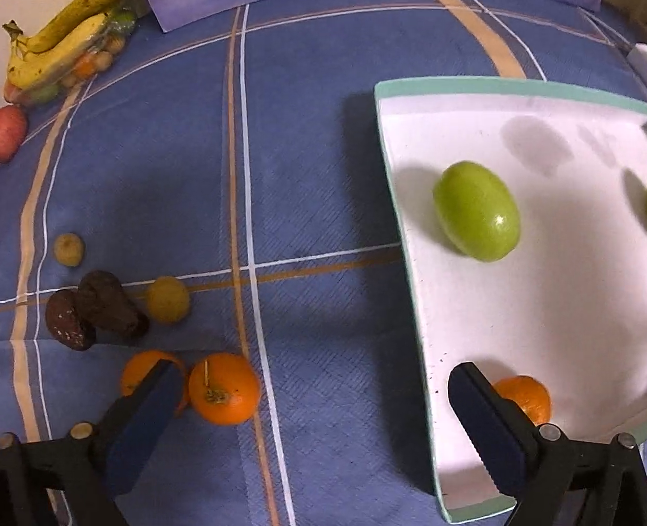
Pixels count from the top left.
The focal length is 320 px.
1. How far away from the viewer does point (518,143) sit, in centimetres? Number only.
17.4
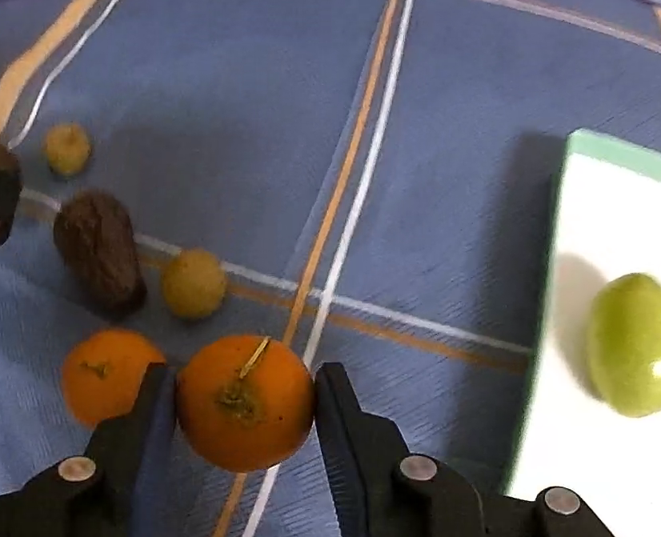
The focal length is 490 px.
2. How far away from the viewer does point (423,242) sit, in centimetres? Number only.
20.1
